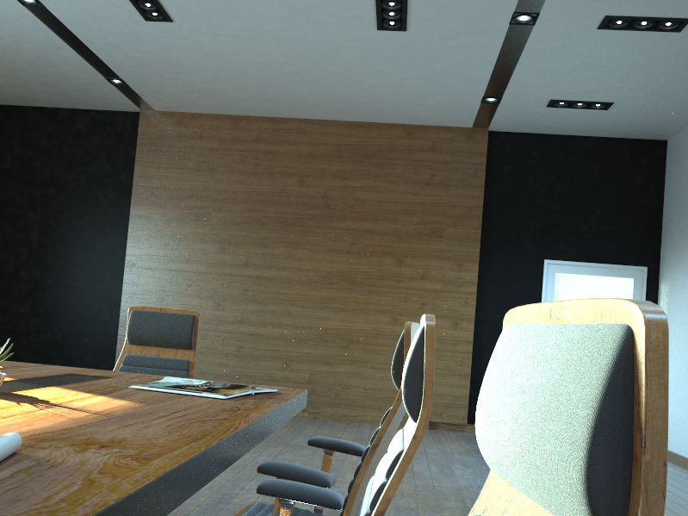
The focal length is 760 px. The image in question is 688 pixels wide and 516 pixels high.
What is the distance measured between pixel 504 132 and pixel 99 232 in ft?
17.4

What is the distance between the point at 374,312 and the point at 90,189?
4.02m

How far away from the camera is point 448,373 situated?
9.23 m

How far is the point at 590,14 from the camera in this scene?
6.13m

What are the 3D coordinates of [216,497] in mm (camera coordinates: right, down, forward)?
(-781, 1469, 4599)

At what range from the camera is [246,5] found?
6.41 meters

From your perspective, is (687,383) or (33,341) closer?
(687,383)

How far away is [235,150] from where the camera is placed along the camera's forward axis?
9691 millimetres

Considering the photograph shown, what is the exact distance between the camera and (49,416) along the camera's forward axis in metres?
1.88

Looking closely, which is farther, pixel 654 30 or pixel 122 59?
pixel 122 59

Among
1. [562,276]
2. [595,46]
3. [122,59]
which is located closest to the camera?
[595,46]

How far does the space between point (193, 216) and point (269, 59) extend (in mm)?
2736

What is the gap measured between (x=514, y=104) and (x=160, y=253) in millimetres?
4630

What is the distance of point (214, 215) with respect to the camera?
9620 mm

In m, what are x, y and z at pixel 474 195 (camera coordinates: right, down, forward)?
(1.59, -0.75, 9.42)

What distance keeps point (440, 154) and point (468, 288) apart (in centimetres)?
168

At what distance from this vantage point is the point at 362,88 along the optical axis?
8.32 meters

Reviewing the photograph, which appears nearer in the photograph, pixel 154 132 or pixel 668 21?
pixel 668 21

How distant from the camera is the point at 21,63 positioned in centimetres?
831

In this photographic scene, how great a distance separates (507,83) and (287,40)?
2.30 metres

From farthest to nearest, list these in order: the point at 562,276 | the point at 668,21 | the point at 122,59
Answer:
the point at 562,276 > the point at 122,59 > the point at 668,21

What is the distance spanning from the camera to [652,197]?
9379 mm

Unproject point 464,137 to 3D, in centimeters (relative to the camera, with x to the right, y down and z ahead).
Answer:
(148, -148, 951)
